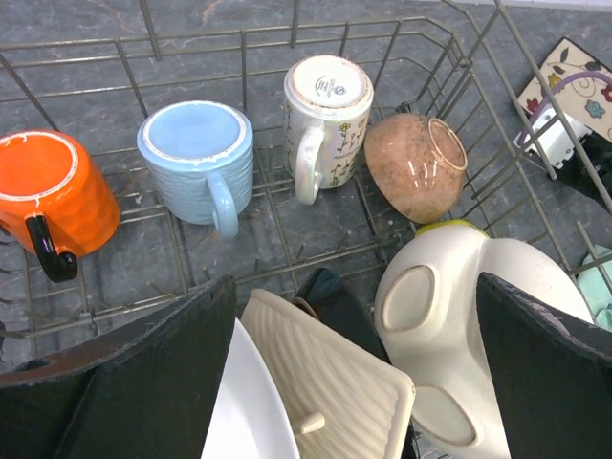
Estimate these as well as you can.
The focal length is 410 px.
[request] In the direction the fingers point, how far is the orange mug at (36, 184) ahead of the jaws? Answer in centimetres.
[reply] 15.5
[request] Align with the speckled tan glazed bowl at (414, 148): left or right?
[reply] right
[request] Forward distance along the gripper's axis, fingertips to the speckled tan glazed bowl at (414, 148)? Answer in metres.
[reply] 0.245
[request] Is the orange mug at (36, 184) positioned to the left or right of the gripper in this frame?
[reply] left
